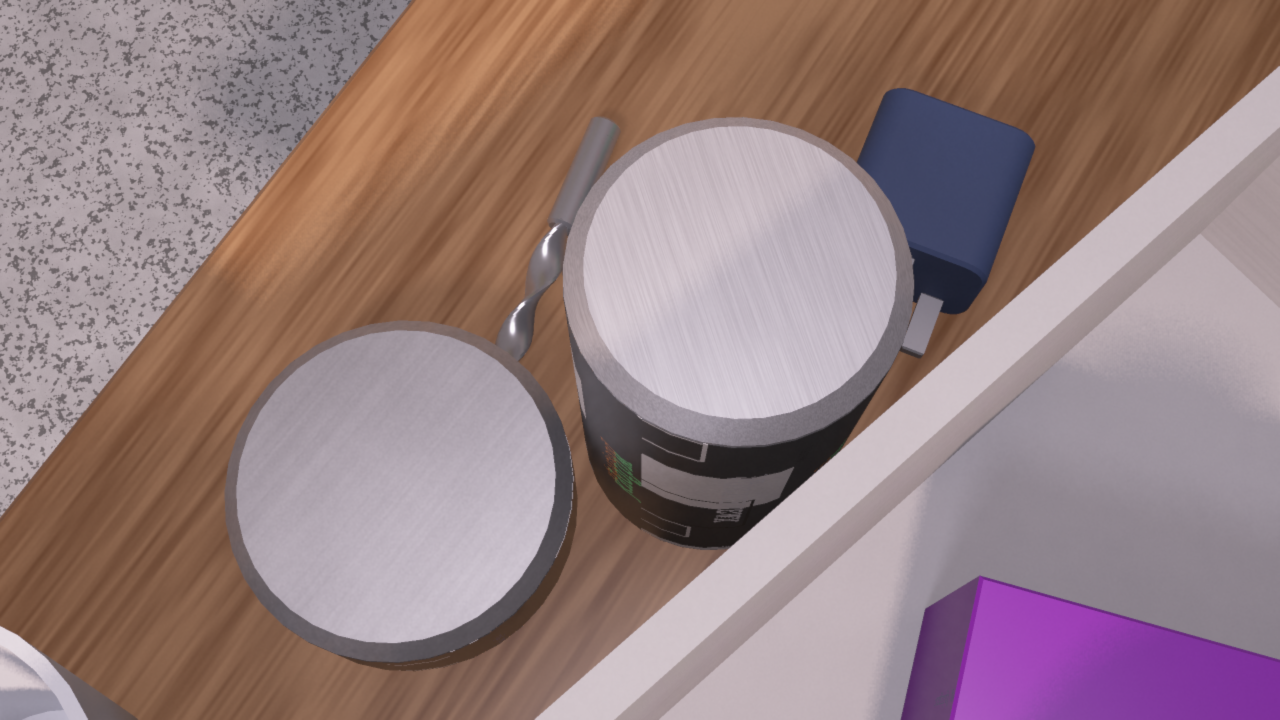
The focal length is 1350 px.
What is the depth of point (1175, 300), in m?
0.375
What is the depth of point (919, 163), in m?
0.352
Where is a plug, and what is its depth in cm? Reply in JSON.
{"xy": [945, 196], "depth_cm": 34.9}
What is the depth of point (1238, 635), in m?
0.348
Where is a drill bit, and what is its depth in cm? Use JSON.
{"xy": [555, 238], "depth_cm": 37.5}
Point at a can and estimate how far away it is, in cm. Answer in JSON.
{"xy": [729, 321], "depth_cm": 24.7}
